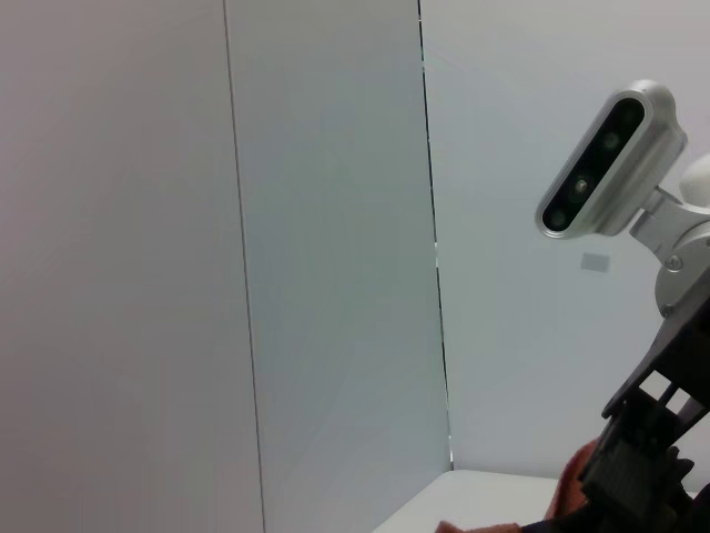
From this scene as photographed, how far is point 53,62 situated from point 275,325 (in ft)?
0.873

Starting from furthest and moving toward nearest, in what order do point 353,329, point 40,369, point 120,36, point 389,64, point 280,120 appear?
point 389,64 → point 353,329 → point 280,120 → point 120,36 → point 40,369

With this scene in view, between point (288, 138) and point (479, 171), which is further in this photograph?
point (479, 171)

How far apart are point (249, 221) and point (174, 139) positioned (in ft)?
0.313

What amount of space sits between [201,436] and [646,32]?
0.642 meters

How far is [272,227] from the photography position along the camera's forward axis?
0.579 metres

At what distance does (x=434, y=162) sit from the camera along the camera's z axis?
88.3 cm

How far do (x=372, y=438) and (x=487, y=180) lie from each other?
355 millimetres

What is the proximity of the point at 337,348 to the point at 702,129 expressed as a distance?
46.5 cm

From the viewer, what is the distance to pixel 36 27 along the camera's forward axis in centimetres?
39.6

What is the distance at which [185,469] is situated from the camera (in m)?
0.478

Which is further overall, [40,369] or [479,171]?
[479,171]

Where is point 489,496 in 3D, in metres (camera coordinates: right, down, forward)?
(0.166, 0.265, 0.794)

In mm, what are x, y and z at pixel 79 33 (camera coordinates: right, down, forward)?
(-166, -146, 422)

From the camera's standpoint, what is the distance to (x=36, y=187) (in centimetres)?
39.0

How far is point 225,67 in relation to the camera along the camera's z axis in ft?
1.766

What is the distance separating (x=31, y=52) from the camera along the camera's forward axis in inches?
15.48

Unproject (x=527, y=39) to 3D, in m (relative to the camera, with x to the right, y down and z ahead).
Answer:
(0.215, -0.276, 0.816)

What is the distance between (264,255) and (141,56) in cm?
18.3

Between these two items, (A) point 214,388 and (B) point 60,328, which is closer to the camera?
(B) point 60,328

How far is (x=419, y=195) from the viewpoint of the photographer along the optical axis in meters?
0.850

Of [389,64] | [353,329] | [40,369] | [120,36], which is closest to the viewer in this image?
[40,369]

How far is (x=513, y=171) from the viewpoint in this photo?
0.836 m
